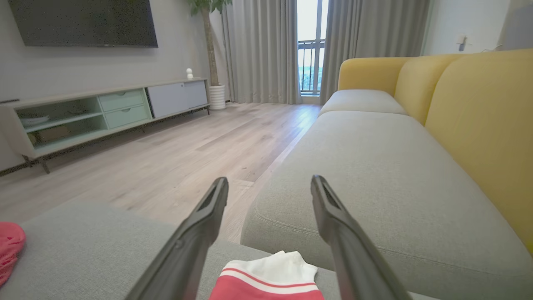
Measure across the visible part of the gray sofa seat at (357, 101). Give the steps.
Real size ≈ 50.9 cm
Edges: (326, 102), (396, 101)
Apparent size = √((396 − 326)² + (102 − 101)²) = 70 px
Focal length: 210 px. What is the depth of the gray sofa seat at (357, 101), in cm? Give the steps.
Depth = focal length × real size / apparent size = 210 × 50.9 / 70 = 152.7 cm
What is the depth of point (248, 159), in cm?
151.9
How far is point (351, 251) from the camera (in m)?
0.07
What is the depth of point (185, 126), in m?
2.43
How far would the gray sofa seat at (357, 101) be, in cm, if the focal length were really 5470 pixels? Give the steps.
Depth = focal length × real size / apparent size = 5470 × 50.9 / 70 = 3977.5 cm
